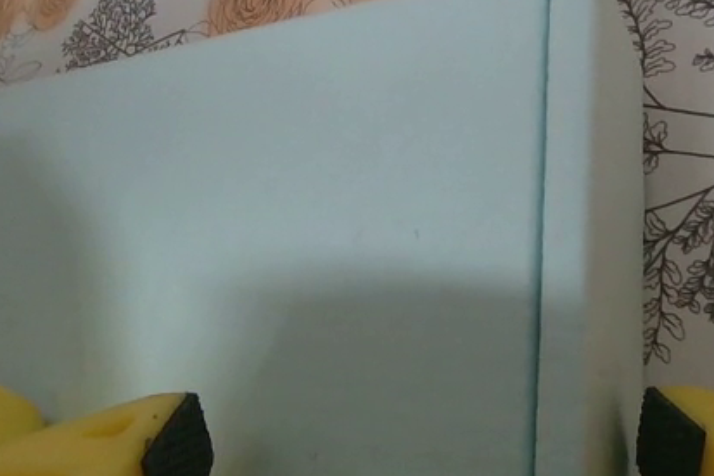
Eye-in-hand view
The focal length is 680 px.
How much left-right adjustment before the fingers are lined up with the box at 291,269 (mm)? Left: 21 millimeters.
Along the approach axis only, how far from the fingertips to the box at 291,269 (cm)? 2.3 centimeters.
